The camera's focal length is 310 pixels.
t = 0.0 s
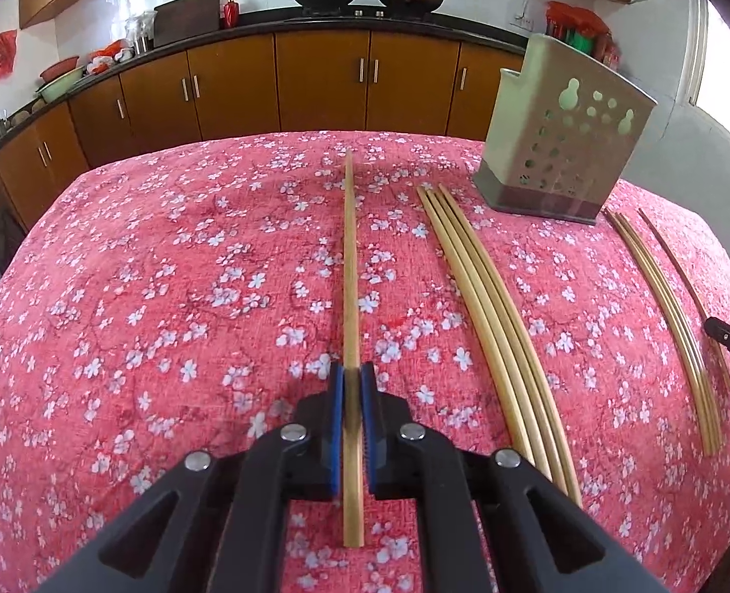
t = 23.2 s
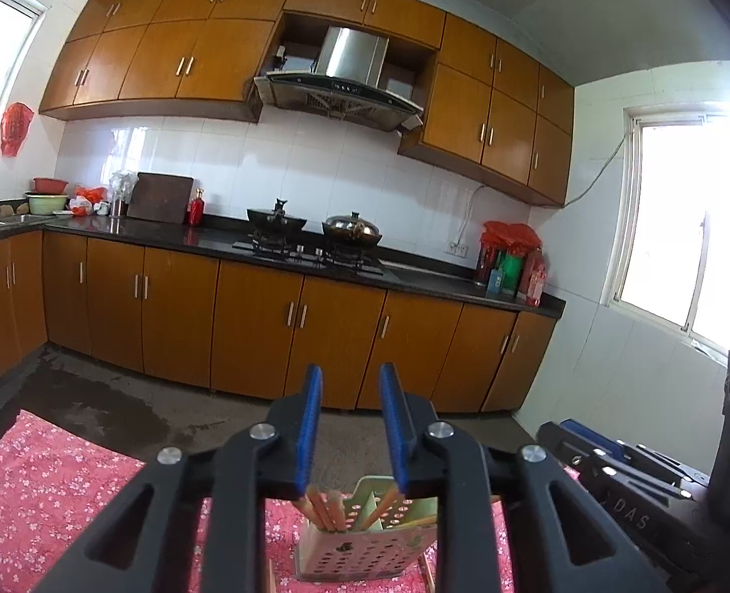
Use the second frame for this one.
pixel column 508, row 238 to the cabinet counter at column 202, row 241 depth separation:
55.9 centimeters
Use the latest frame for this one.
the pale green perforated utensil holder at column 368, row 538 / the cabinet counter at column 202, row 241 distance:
141.0 centimeters
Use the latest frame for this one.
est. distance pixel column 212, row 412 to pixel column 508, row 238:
199.6 centimeters
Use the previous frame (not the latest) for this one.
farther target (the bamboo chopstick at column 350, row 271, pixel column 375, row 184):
Pixel column 375, row 184
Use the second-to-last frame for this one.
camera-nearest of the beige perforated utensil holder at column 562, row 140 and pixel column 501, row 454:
Pixel column 501, row 454
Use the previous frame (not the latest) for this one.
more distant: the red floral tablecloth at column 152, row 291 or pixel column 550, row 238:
Pixel column 550, row 238
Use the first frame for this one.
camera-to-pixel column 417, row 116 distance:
120.3 centimeters
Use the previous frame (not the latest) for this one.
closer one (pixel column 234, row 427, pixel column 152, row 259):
Pixel column 234, row 427
